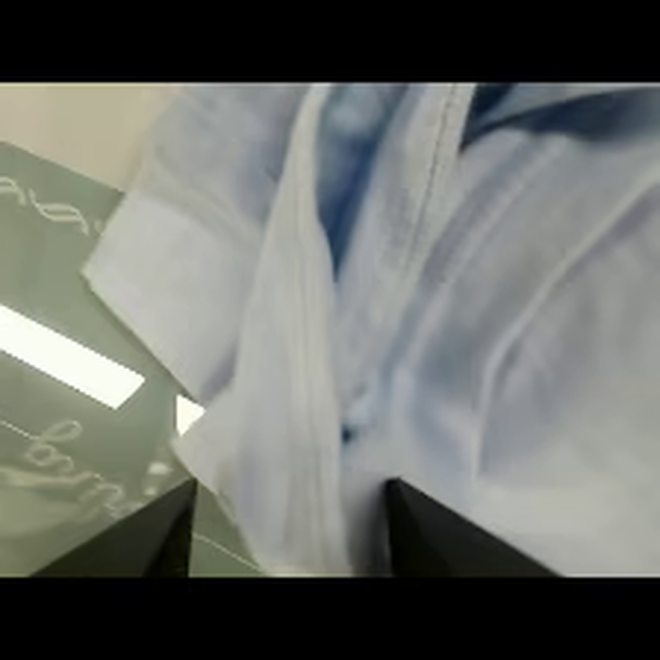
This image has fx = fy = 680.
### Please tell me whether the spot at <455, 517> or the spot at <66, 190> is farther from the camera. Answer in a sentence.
Of the spot at <455, 517> and the spot at <66, 190>, the one sitting further away is the spot at <66, 190>.

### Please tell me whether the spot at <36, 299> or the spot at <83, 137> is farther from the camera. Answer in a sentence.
Of the spot at <36, 299> and the spot at <83, 137>, the one sitting further away is the spot at <36, 299>.

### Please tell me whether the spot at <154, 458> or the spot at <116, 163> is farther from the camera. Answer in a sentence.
Of the spot at <154, 458> and the spot at <116, 163>, the one sitting further away is the spot at <154, 458>.

